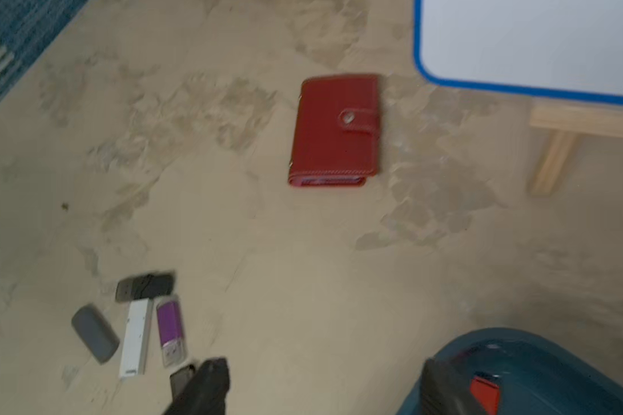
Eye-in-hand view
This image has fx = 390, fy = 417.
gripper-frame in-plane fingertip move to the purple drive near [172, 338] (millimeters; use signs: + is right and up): -126, -171
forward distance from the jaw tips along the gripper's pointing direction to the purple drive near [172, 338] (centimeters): 16.0
